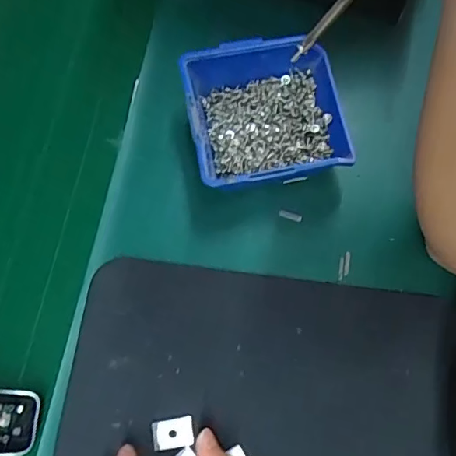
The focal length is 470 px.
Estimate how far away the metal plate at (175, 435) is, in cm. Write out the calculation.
Opposite edges: (152, 435), (193, 429)
True span ≈ 3.0 cm
Span in pixels = √((193 − 152)² + (435 − 429)²) = 41 px
Distance from the camera = focal length × true span ÷ span in pixels = 470 × 3.0 ÷ 41 = 34.4 cm
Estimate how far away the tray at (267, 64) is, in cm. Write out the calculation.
Opposite edges: (189, 126), (338, 93)
True span ≈ 12.5 cm
Span in pixels = √((338 − 189)² + (126 − 93)²) = 153 px
Distance from the camera = focal length × true span ÷ span in pixels = 470 × 12.5 ÷ 153 = 38.4 cm
